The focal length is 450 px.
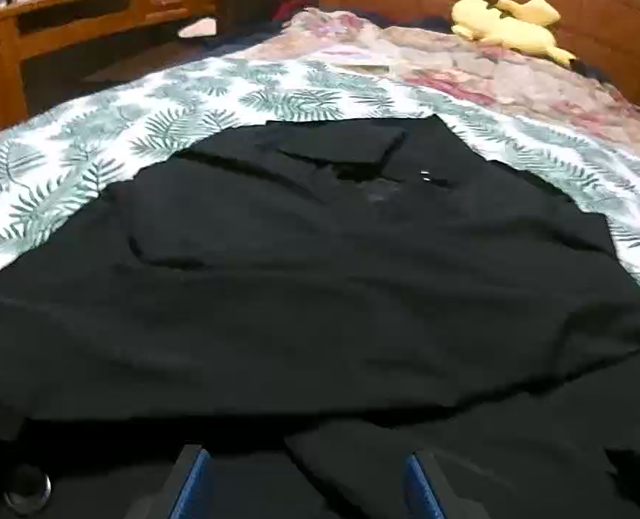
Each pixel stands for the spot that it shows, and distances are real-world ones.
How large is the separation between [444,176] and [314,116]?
243 millimetres

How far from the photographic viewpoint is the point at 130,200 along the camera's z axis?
1.128 feet

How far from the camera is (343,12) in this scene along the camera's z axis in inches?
60.29

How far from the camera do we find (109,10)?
1.290 m

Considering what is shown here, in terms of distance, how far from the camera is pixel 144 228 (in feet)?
1.024

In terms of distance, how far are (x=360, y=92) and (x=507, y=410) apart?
0.671 metres

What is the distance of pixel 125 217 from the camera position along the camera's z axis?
0.331m

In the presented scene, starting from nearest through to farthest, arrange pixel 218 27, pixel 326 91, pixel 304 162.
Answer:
pixel 304 162
pixel 326 91
pixel 218 27

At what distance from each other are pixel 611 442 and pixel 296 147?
390 mm

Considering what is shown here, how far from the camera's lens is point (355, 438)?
17.3cm

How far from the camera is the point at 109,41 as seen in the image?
4.463 feet

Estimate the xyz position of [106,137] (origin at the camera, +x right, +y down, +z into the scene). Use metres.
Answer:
(-0.273, -0.170, 0.529)

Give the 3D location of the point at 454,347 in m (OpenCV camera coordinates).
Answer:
(0.067, 0.042, 0.215)

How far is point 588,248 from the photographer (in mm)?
319

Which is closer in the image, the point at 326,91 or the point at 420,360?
the point at 420,360

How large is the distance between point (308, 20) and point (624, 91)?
1233mm

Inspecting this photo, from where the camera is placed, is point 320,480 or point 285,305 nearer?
point 320,480

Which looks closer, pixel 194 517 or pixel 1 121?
pixel 194 517

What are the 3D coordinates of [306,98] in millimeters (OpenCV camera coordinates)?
(-19, -255, 674)

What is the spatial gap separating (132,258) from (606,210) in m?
0.526

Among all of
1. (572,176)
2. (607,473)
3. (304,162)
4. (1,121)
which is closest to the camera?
(607,473)

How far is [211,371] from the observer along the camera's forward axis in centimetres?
19.3

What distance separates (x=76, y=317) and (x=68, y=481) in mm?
80
